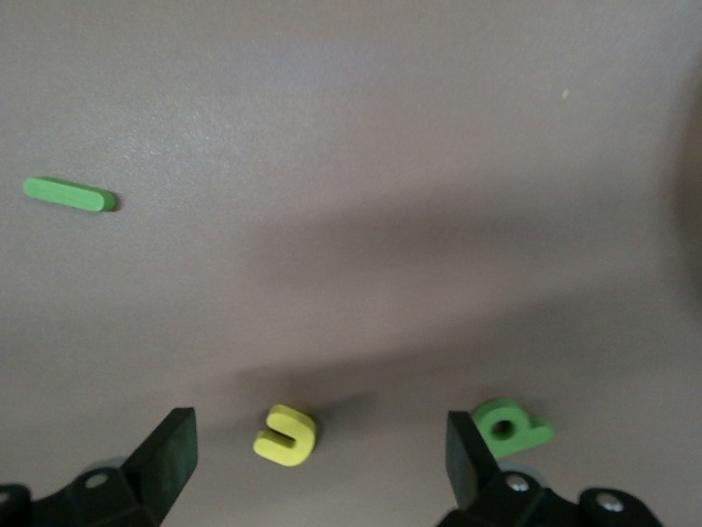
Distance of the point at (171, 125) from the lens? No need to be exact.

0.17 m or so.

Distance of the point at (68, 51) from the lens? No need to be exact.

0.17 m or so.

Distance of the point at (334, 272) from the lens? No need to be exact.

0.18 m or so.

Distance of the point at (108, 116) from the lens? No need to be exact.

0.17 m or so.

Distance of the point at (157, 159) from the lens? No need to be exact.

0.18 m or so.

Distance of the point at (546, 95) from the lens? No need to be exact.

0.17 m or so.

